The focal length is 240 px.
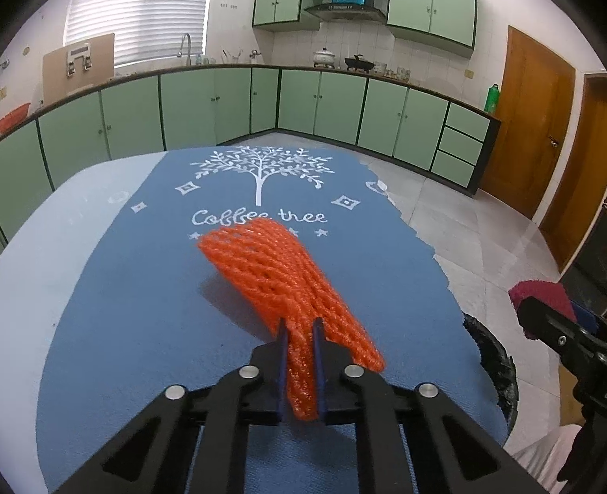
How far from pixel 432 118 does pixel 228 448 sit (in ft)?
7.144

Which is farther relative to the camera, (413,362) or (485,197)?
(485,197)

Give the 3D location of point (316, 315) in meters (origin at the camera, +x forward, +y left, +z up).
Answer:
(0.118, -0.007, -0.035)

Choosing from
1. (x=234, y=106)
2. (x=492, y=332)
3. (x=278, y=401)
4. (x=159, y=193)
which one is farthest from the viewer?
(x=234, y=106)

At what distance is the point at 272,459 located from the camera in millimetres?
80

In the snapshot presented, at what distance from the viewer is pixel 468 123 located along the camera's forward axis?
1.415m

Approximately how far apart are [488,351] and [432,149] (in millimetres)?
2059

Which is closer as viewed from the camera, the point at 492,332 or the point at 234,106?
the point at 492,332

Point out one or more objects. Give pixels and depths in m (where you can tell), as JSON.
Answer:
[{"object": "blue tablecloth", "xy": [142, 293], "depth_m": 0.144}, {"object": "orange foam net sleeve", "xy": [276, 270]}]

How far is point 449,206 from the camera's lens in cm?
149.1

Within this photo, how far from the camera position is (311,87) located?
6.453 feet

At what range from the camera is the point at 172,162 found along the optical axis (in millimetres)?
324

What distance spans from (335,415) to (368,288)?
118mm

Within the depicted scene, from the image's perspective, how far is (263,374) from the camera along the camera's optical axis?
76 mm

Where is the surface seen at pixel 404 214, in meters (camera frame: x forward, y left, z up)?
(1.295, -0.576, 0.194)

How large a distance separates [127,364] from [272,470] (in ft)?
0.332

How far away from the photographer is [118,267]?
6.26 inches

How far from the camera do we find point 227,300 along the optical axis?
151 mm
